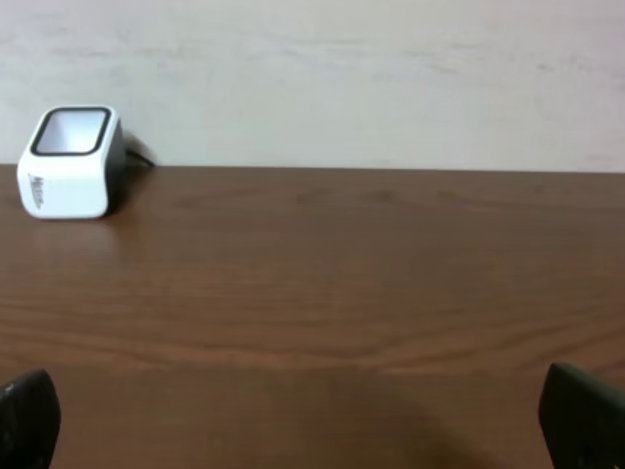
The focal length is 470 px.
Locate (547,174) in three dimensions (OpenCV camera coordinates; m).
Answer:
(0.291, -0.075, 0.598)

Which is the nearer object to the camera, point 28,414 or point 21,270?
point 28,414

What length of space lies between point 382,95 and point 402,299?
0.28 meters

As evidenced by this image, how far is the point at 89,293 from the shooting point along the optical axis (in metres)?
0.38

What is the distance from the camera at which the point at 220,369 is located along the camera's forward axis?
0.31 m

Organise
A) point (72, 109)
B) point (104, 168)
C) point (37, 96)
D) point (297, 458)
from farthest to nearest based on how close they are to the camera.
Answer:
point (37, 96)
point (72, 109)
point (104, 168)
point (297, 458)

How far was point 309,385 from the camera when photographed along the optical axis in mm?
300

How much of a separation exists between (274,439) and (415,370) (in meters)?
0.10

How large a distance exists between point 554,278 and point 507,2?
0.30 meters

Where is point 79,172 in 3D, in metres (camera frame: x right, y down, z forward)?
(-0.227, -0.060, 0.450)

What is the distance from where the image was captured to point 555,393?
9.1 cm

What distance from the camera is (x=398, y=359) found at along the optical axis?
322 mm

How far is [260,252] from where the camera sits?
1.414ft

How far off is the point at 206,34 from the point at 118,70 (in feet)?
0.37

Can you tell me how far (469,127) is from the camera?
1.894 feet

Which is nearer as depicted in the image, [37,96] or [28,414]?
[28,414]

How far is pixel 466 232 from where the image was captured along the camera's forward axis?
1.540ft

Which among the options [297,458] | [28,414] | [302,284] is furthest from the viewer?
[302,284]

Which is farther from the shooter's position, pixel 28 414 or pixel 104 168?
pixel 104 168

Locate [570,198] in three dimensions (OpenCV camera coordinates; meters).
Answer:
(0.288, -0.040, 0.538)

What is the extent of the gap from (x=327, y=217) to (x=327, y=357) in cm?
19.4

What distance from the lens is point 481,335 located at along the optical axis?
0.34m

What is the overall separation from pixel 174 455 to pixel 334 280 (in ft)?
0.62
